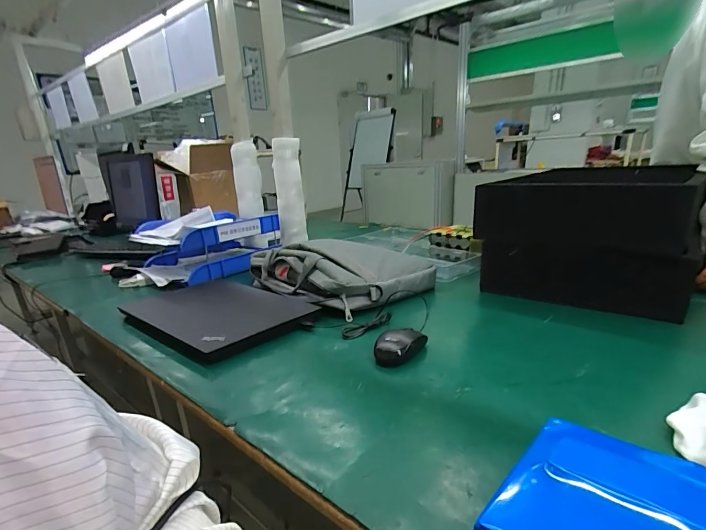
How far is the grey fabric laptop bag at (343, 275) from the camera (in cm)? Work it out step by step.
Endpoints: (254, 254), (431, 289)
Actual size ≈ 43.6 cm
Apparent size = √((431 - 254)² + (289 - 254)²) = 180 px
Focal length ≈ 400 px
Depth = focal length · actual size / apparent size = 400 · 43.6 / 180 = 96.9 cm
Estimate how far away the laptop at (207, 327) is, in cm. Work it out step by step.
Endpoints: (118, 307), (319, 309)
Actual size ≈ 40.9 cm
Apparent size = √((319 - 118)² + (309 - 307)²) = 201 px
Depth = focal length · actual size / apparent size = 400 · 40.9 / 201 = 81.4 cm
